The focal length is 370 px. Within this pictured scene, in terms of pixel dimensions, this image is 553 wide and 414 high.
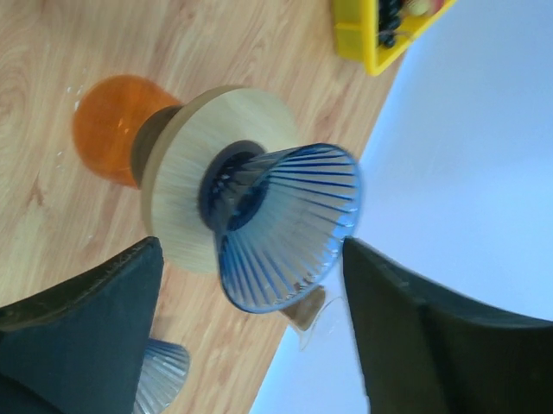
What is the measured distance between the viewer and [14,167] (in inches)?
9.86

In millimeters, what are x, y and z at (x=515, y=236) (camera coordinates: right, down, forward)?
(341, 43, 551)

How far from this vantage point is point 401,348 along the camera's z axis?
0.091 m

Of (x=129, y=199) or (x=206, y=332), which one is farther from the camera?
(x=206, y=332)

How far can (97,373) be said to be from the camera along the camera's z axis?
88 millimetres

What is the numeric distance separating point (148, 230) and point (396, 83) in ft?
1.977

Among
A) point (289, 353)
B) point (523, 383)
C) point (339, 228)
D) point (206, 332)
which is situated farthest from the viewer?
point (289, 353)

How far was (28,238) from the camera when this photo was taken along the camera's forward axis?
0.908 feet

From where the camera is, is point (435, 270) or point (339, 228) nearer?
point (339, 228)

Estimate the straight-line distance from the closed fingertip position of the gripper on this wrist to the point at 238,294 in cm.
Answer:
5.1

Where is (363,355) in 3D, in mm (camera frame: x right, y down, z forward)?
(28, 48, 123)

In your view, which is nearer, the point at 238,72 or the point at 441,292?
the point at 441,292

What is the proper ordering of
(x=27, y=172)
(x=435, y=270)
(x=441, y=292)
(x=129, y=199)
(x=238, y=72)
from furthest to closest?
(x=435, y=270)
(x=238, y=72)
(x=129, y=199)
(x=27, y=172)
(x=441, y=292)

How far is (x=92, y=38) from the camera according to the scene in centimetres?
25.8

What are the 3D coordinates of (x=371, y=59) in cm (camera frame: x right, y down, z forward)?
(11.2, -17.5, 44.3)

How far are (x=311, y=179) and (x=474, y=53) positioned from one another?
1.804ft

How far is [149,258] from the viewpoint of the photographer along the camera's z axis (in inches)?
5.25

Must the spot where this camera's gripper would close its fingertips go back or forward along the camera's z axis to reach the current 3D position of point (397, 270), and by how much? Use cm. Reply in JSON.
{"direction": "back", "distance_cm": 3.9}

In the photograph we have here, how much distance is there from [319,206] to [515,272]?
0.462m

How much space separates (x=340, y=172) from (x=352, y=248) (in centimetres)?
7.4

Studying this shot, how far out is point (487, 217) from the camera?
0.572 m

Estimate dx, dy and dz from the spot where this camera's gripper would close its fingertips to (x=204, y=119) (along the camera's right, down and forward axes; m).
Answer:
(-0.021, -0.062, 0.039)

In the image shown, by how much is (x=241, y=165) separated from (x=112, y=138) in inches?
6.09

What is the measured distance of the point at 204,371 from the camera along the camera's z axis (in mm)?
545

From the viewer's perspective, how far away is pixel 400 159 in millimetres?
654

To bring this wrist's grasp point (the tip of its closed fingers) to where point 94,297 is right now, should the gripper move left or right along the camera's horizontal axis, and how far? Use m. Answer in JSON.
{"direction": "left", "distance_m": 0.028}

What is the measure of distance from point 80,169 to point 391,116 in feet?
1.777
